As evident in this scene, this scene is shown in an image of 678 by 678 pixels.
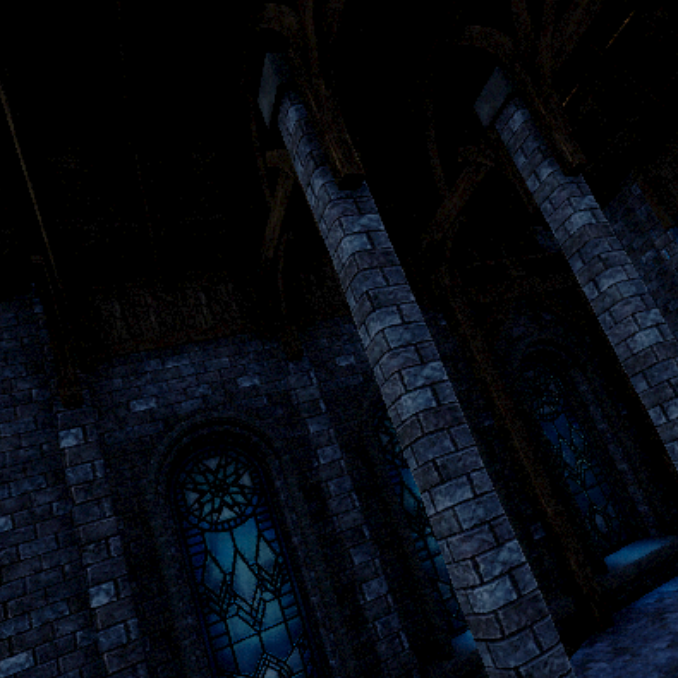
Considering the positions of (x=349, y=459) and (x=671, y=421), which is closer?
(x=671, y=421)

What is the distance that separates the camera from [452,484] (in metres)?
4.36

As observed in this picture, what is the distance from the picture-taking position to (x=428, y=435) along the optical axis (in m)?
4.51

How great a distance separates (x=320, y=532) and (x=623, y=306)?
4.91 metres

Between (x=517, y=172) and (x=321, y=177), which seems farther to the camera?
(x=517, y=172)

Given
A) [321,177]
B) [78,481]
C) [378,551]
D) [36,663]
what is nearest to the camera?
[321,177]

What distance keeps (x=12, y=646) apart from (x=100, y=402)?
2.86m

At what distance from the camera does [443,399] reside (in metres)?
4.69

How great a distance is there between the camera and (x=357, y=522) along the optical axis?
7686 mm

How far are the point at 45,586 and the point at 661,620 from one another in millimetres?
7761

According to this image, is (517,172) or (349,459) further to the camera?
(349,459)

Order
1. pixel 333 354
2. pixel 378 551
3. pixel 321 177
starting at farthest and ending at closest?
pixel 333 354, pixel 378 551, pixel 321 177

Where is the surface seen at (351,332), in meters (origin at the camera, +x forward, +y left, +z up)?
(9.16, -0.25, 0.10)

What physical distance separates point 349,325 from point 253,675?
16.9ft

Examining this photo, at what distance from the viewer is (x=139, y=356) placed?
808cm

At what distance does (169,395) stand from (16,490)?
6.64 feet

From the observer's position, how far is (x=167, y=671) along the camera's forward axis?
6.46 meters

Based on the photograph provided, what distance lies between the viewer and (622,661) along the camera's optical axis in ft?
20.1

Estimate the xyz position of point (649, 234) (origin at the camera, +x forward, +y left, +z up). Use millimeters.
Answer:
(10482, -6296, 2110)

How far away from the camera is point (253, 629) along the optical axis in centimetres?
720

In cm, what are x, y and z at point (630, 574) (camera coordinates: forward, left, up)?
(803, -460, -370)

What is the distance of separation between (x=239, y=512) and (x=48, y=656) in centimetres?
256

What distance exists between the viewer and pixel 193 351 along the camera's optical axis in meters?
8.31
